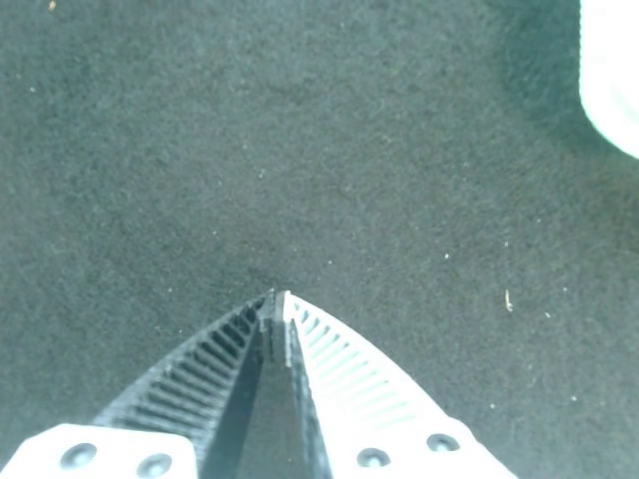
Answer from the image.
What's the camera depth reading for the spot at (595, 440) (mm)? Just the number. 160
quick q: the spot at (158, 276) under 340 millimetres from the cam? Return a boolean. true
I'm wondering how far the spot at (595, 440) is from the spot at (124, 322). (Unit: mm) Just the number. 177
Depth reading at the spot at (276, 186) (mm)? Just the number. 164
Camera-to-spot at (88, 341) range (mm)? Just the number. 174
